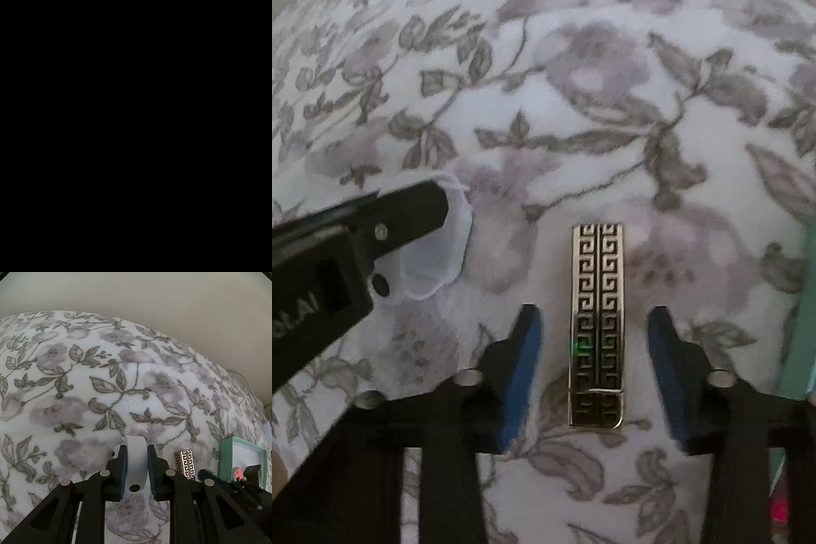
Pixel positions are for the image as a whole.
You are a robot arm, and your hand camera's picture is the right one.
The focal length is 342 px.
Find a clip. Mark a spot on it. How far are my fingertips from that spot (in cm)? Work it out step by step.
Where the fingertips would meet: at (593, 317), depth ≈ 12.9 cm
Clip: at (597, 322), depth ≈ 11.6 cm
Ahead = object depth - fingertip depth = 11.6 - 12.9 = -1.3 cm
Right of the fingertips ≈ 0.1 cm
Down from the fingertips ≈ -0.2 cm
Total distance = sqrt(ahead^2 + right^2 + down^2) = sqrt((-1.3)^2 + 0.1^2 + (-0.2)^2) = 1.3 cm
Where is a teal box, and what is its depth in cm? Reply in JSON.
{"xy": [814, 294], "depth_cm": 11.2}
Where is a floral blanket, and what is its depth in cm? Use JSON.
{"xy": [596, 100], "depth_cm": 17.1}
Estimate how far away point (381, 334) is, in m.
0.142
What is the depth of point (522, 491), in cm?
11.3
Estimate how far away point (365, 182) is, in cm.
17.2
